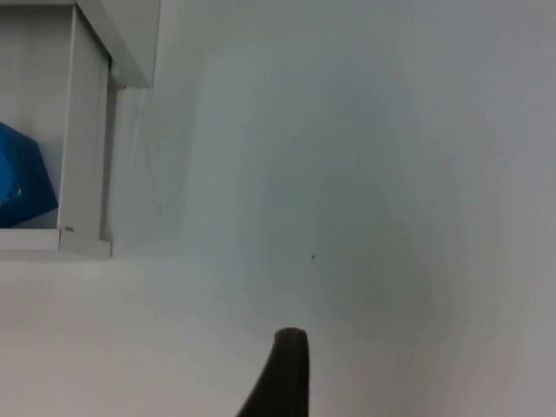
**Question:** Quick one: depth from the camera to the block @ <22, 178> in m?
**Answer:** 0.331 metres

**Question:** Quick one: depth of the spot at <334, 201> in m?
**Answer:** 0.370 metres

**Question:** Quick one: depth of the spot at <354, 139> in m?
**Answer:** 0.381 metres

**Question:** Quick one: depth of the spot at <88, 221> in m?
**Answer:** 0.344 metres

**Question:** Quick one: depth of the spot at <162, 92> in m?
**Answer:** 0.402 metres

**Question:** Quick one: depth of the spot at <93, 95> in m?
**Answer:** 0.355 metres

